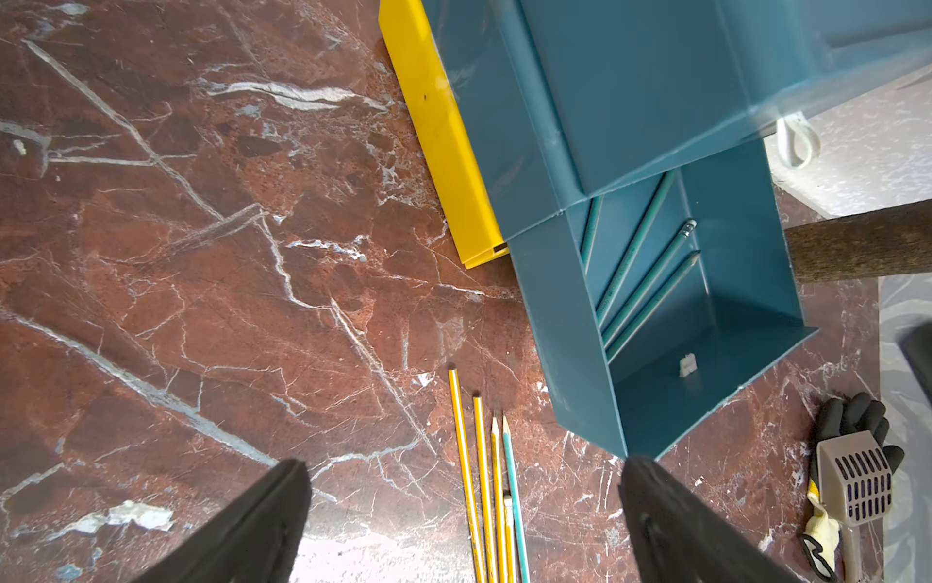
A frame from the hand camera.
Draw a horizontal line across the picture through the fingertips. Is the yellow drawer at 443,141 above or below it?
Above.
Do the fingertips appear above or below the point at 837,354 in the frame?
Below.
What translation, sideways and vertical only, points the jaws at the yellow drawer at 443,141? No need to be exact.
1 cm to the left, then 7 cm up.
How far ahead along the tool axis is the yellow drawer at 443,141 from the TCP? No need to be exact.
About 19 cm.
